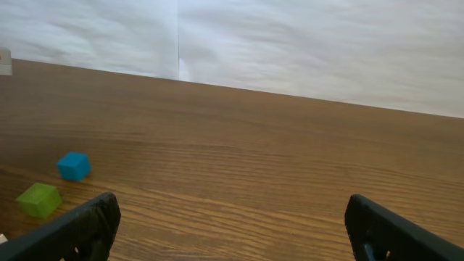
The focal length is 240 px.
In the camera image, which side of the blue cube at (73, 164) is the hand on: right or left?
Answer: Right
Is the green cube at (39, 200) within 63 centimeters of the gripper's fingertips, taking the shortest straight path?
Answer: Yes
